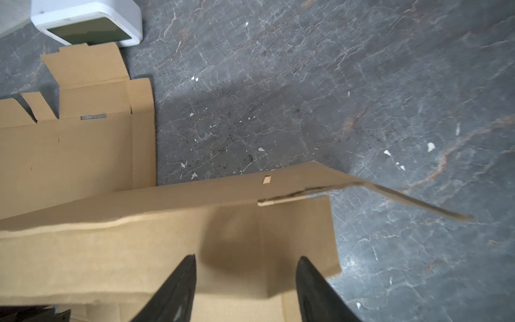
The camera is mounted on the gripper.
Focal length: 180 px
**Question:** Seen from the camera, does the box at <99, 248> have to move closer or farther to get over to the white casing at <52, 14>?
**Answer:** farther

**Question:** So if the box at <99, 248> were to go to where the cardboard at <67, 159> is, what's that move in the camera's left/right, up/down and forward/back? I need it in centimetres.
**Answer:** 23.7 cm to the left, 5.7 cm up, 21.8 cm forward

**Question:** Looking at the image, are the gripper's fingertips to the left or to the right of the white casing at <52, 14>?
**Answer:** right

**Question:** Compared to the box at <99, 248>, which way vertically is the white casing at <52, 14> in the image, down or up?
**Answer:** up

